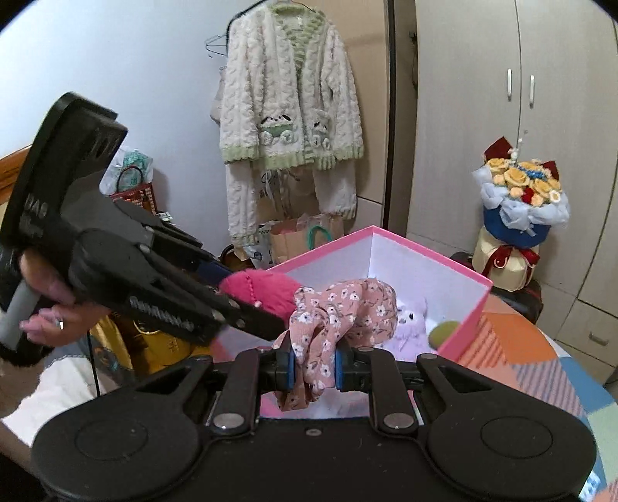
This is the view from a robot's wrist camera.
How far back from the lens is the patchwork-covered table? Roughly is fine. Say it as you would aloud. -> thirty-three centimetres
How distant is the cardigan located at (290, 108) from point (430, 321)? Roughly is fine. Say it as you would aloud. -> eighty-two centimetres
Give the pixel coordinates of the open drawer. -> not in frame
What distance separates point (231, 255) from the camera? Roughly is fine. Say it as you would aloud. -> one hundred sixty-nine centimetres
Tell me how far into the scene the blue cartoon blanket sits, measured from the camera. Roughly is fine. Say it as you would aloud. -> not in this picture
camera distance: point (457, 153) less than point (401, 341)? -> no
